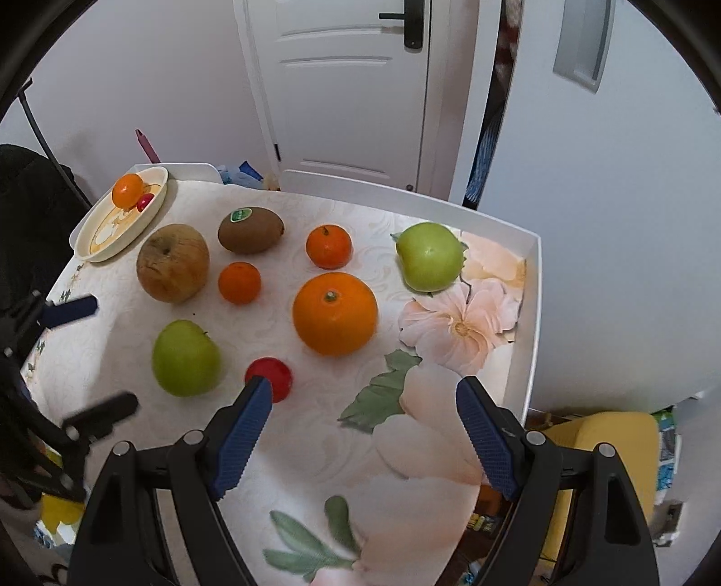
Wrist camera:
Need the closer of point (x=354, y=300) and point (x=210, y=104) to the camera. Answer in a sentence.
Of point (x=354, y=300) and point (x=210, y=104), the shallower in depth is point (x=354, y=300).
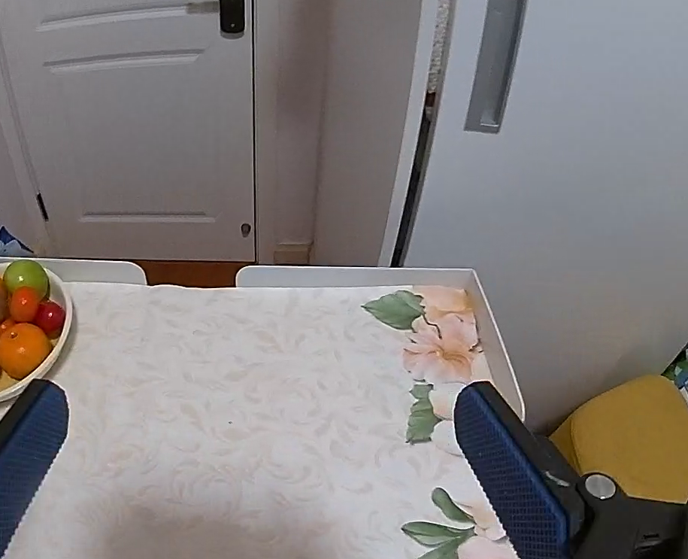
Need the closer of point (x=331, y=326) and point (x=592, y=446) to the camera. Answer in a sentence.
Of point (x=331, y=326) and point (x=592, y=446), the shallower in depth is point (x=331, y=326).
